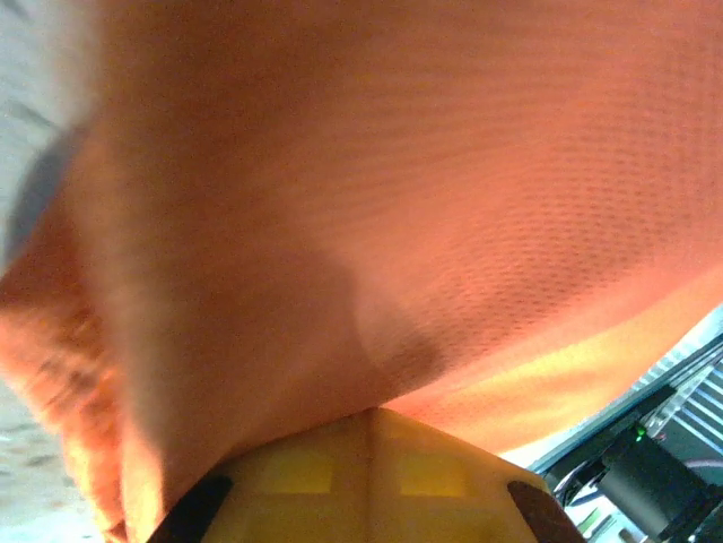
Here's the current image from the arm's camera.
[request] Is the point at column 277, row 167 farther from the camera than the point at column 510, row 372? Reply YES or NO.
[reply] NO
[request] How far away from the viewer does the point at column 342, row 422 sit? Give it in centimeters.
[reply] 8.1 cm
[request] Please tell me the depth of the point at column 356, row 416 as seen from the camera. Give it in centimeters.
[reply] 8.3 cm
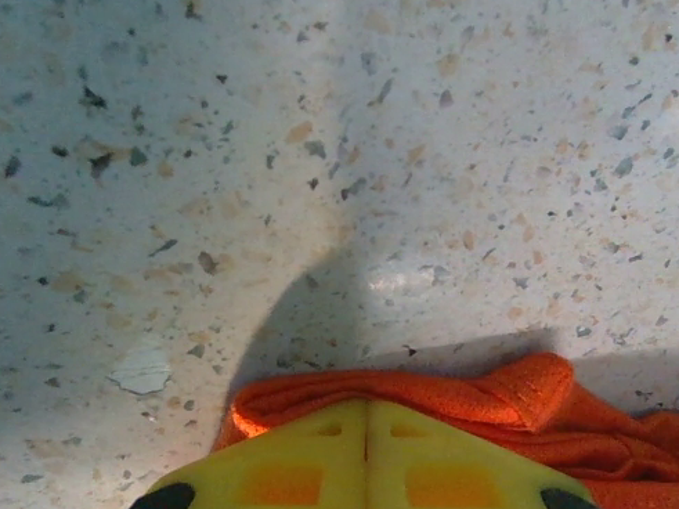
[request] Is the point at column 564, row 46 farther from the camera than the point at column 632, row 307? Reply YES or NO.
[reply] NO
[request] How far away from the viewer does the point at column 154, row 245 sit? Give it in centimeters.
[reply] 7.0 cm
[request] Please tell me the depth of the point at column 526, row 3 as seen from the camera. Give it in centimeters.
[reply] 6.8 cm
